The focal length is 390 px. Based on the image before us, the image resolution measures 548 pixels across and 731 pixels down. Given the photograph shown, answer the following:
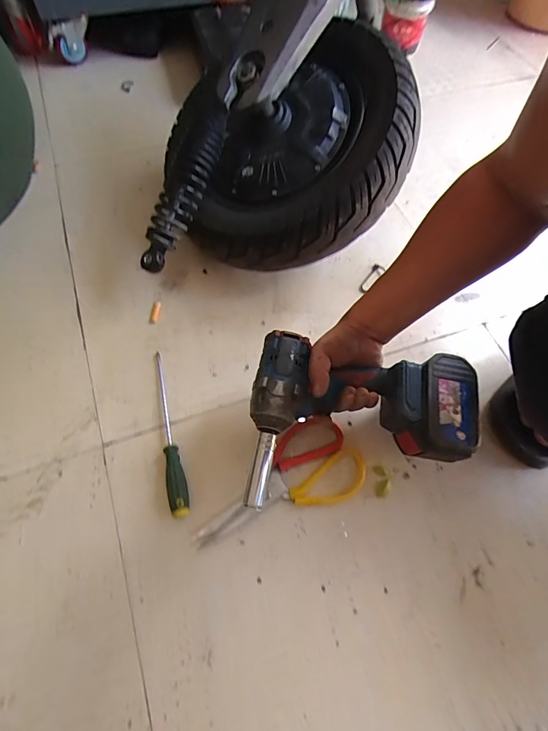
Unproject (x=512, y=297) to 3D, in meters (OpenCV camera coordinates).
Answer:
(0.379, -0.108, 0.621)

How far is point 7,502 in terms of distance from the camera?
1.557 ft

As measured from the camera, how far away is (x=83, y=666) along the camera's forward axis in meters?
0.40

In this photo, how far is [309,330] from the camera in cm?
60.7

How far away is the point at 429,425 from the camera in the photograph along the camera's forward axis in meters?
0.44

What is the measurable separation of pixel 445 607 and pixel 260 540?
22.1 centimetres

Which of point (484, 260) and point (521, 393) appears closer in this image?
point (521, 393)

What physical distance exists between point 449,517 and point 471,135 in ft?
2.86

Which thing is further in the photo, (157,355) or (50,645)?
(157,355)

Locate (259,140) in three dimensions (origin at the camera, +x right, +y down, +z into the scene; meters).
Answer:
(-0.020, -0.320, 0.555)

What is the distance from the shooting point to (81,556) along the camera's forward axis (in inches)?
17.74

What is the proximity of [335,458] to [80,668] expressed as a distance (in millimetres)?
356

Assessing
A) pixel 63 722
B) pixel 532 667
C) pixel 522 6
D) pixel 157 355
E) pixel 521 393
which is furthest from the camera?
pixel 522 6

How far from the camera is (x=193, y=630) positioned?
0.42 metres

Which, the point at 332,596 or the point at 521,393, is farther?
the point at 332,596

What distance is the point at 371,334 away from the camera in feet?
1.55

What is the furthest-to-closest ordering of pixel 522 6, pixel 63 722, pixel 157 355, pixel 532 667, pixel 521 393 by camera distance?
pixel 522 6, pixel 157 355, pixel 532 667, pixel 63 722, pixel 521 393

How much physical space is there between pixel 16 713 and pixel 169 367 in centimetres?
40.0

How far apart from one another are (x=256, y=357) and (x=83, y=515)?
0.30 m

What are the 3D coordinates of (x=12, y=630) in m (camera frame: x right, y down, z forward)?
(-0.279, 0.282, 0.415)

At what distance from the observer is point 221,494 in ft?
1.62

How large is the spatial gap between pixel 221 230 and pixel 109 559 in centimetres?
45.2

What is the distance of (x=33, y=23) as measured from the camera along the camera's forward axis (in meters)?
0.83
